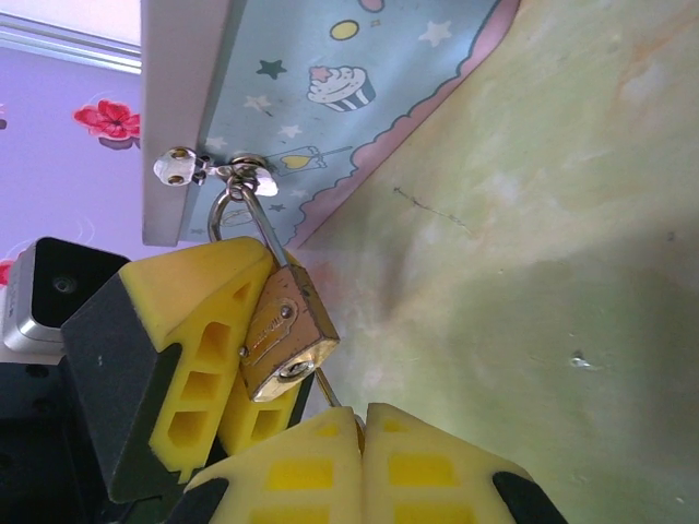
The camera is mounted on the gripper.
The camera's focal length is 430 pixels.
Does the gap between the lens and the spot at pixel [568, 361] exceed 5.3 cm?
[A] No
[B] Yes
B
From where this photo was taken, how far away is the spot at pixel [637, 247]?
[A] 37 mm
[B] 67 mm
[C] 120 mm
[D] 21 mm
B
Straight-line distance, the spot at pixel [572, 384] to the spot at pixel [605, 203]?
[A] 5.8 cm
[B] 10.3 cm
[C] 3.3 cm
C
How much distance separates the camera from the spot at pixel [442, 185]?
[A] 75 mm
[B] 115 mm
B
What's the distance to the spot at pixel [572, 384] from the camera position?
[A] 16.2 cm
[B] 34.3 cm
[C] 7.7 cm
C
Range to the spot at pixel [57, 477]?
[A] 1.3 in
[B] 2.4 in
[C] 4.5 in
C
